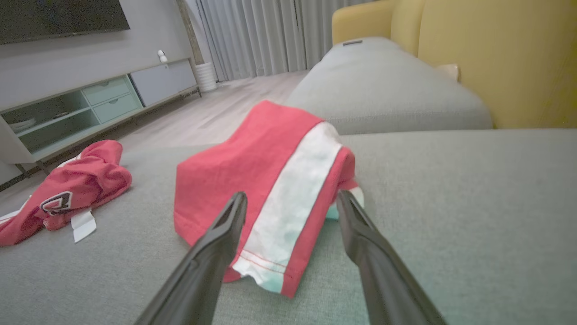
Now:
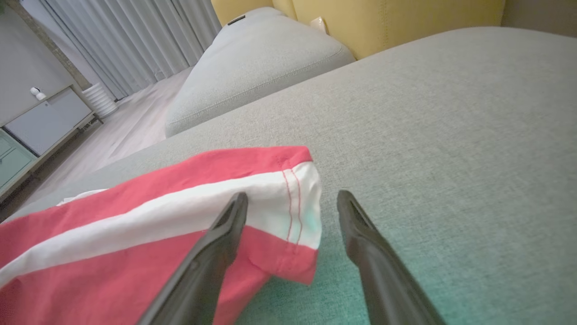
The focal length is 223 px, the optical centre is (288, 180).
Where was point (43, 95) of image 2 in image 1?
[165, 59]
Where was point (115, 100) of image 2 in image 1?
[217, 81]
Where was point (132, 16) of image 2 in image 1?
[257, 15]
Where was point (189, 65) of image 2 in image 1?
[289, 70]
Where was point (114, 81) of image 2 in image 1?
[222, 65]
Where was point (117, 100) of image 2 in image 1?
[218, 82]
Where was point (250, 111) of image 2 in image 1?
[391, 145]
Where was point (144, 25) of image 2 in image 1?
[264, 26]
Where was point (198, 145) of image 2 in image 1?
hidden
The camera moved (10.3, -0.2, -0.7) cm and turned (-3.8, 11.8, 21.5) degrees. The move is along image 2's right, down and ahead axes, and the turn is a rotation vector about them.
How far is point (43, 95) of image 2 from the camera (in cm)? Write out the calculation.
Same point in image 1: (165, 59)
Lens distortion: too large to triangulate
Depth ≈ 226.4 cm
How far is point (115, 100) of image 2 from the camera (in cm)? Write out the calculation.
Same point in image 1: (217, 81)
Lens distortion: small
Without the rotation = (217, 81) rotated by (3.8, -11.8, -21.5) degrees = (119, 98)
Disparity in x = 119 - 115 = 4 px, too small to triangulate
Depth ≈ 340.8 cm
